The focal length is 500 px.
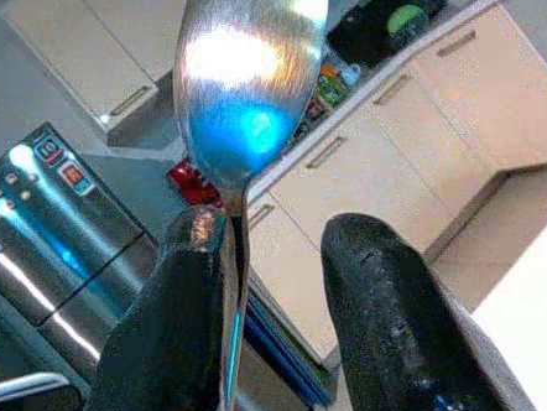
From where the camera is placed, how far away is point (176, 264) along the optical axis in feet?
0.247

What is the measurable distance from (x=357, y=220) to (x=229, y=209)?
0.034 meters

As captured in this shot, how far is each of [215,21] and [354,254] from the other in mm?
64

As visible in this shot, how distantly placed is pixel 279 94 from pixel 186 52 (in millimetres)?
25

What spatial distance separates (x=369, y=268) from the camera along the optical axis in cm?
7.8

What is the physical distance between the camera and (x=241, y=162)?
0.378 ft

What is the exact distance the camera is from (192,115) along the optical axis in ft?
0.384

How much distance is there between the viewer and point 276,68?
0.366 feet

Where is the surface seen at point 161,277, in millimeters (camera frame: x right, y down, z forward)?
(-17, 11, 73)

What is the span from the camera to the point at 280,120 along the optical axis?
0.114 m

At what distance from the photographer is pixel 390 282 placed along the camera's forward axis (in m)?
0.073

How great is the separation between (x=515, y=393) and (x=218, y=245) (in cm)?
4.7

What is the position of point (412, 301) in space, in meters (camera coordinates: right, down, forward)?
(0.019, 0.013, 0.069)

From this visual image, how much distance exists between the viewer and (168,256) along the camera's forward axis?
0.256 ft

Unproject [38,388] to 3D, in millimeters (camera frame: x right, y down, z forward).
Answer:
(-86, 66, 178)

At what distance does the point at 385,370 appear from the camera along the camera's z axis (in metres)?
0.064
